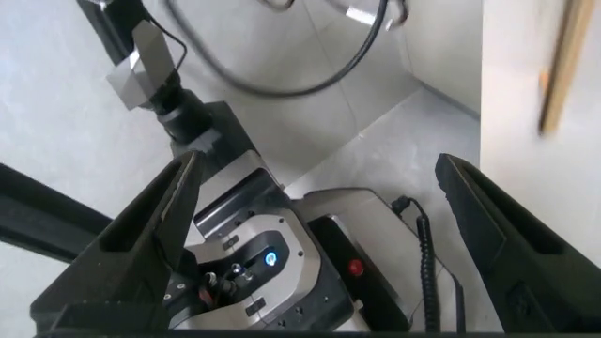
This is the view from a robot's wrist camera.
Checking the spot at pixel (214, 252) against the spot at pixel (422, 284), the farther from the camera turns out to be the spot at pixel (422, 284).
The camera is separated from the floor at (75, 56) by 0.545 meters.
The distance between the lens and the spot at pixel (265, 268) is 0.400 meters.
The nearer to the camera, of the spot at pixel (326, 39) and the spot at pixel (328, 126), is the spot at pixel (326, 39).
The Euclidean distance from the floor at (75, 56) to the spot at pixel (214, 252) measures 0.447 meters.
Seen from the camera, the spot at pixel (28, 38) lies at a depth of 0.503 meters.
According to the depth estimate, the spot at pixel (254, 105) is 0.848 meters from the camera.
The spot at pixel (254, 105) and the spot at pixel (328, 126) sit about 0.265 meters from each other.
